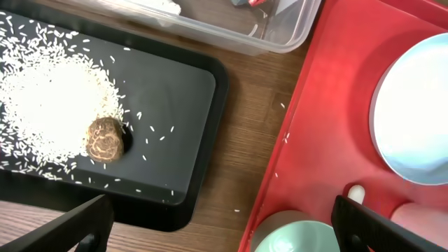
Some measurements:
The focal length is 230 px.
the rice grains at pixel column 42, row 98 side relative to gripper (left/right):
Left
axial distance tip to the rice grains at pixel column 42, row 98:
6 inches
